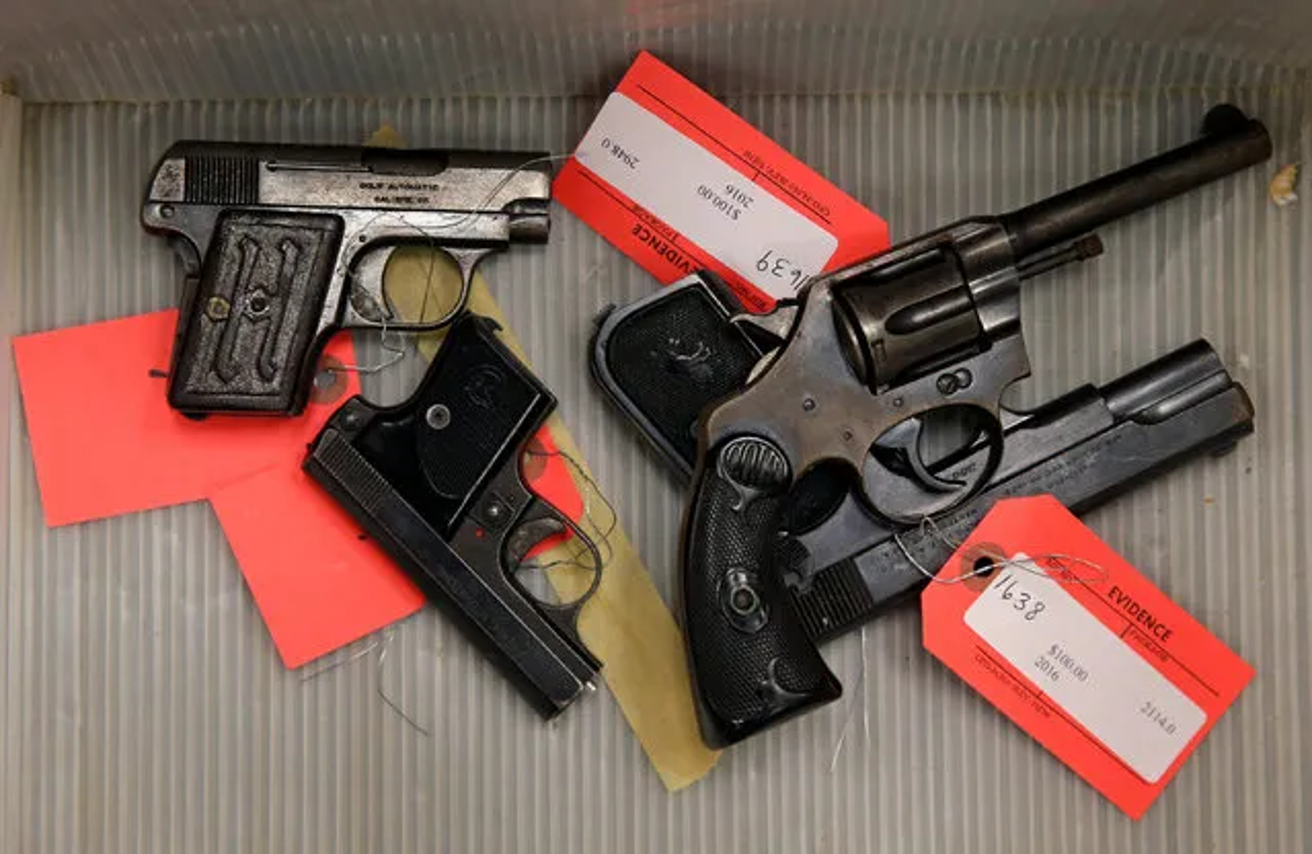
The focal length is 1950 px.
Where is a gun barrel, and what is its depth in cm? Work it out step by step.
Pixel: (1142, 183)
Edge pixels: (1011, 241), (1265, 128)
Span in pixels = √((1265 − 1011)² + (241 − 128)²) = 278 px
Physical span ≈ 8.1 cm
Depth = focal length × physical span / span in pixels = 1950 × 8.1 / 278 = 56.8 cm
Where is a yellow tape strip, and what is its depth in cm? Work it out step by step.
Pixel: (625, 575)
Edge pixels: (415, 247), (703, 772)
Span in pixels = √((703 − 415)² + (772 − 247)²) = 599 px
Physical span ≈ 18.1 cm
Depth = focal length × physical span / span in pixels = 1950 × 18.1 / 599 = 58.9 cm
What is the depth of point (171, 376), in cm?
57.4
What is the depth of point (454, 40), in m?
0.582
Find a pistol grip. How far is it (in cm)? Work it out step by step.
Pixel: (744, 598)
Edge pixels: (731, 442), (756, 729)
Span in pixels = √((756 − 731)² + (729 − 442)²) = 288 px
Physical span ≈ 8.0 cm
Depth = focal length × physical span / span in pixels = 1950 × 8.0 / 288 = 54.2 cm
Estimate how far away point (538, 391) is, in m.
0.580
